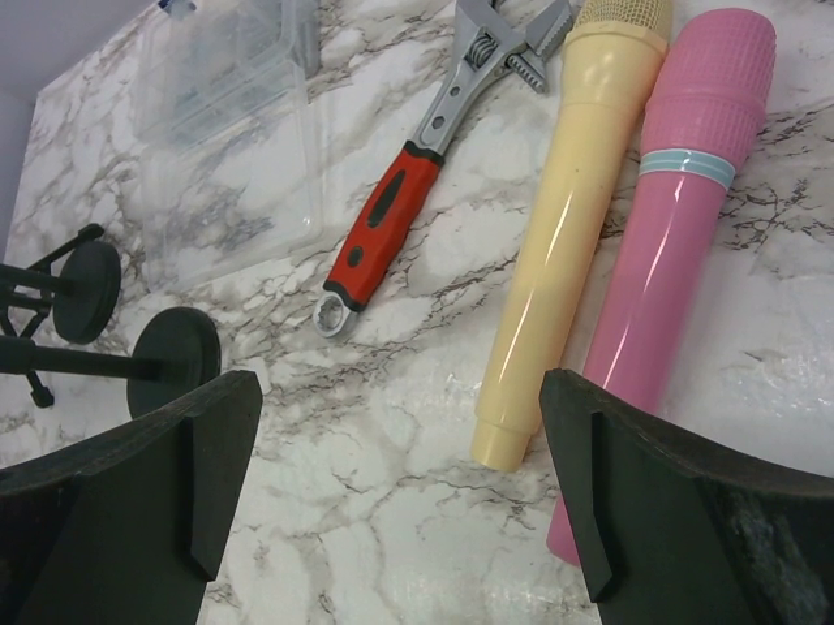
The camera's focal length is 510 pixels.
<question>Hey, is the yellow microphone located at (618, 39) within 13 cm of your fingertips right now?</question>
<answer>no</answer>
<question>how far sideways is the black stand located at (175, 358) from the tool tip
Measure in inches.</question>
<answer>Close to 7.3 in to the left.</answer>
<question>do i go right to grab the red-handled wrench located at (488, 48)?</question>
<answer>yes</answer>
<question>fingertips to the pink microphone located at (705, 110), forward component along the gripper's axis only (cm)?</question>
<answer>Estimated 10.7 cm.</answer>
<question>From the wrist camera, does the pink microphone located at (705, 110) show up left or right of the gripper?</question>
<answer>The pink microphone located at (705, 110)? right.</answer>
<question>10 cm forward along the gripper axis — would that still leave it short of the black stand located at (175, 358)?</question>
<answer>yes</answer>
